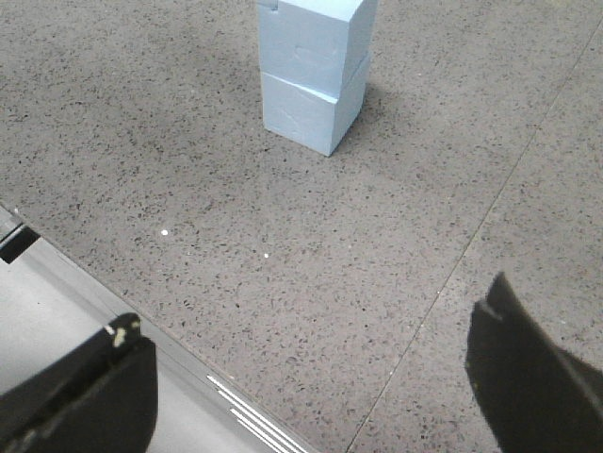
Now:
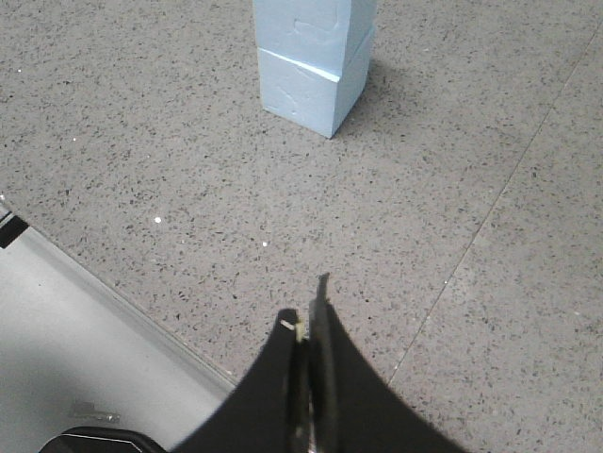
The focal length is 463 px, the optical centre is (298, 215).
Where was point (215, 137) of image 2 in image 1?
[219, 154]
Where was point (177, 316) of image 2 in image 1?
[182, 324]
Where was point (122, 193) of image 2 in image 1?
[131, 207]
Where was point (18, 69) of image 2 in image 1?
[32, 90]
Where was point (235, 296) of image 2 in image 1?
[237, 305]
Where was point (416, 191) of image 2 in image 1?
[410, 206]
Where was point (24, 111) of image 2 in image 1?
[37, 130]
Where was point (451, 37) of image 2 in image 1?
[443, 62]
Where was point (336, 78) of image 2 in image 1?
[334, 101]
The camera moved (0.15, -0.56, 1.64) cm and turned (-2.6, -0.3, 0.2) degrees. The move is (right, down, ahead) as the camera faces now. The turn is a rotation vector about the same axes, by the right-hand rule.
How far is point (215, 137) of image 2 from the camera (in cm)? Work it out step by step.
Match in image 1: (219, 154)
Lens distortion: small
With the camera's turn undone = (219, 154) rotated by (2.6, 0.3, -0.2) degrees = (221, 133)
Shift in x = 221 − 215 = 6 px, too small to triangulate
Depth ≈ 34.3 cm
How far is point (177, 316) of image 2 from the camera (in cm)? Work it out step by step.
Match in image 1: (182, 324)
Lens distortion: small
With the camera's turn undone = (182, 324) rotated by (2.6, 0.3, -0.2) degrees = (186, 302)
Shift in y = 302 − 316 = -14 px
Pixels from centre = 302 − 215 = 87 px
Depth = (focal length × move down − pixels from centre × move ahead) ÷ shift = (463 × (-0.56) − 87 × 1.64) ÷ (-14) = (-259.28 − 142.68) ÷ (-14) = -401.96 ÷ (-14) = 28.7 cm
